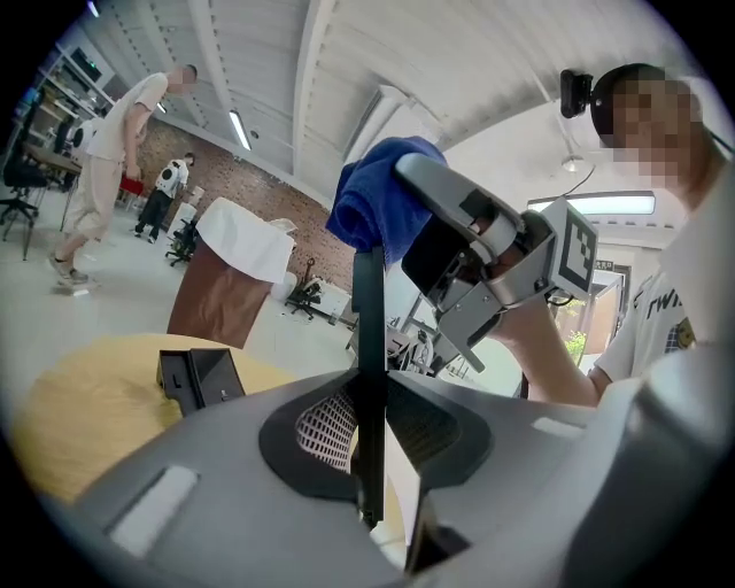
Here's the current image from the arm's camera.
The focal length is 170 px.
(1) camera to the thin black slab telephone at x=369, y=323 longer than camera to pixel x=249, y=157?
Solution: no
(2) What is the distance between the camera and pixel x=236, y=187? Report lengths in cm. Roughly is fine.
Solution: 310 cm
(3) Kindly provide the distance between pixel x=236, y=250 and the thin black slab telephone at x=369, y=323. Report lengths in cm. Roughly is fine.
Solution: 75 cm
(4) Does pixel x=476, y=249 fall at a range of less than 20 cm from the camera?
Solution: yes
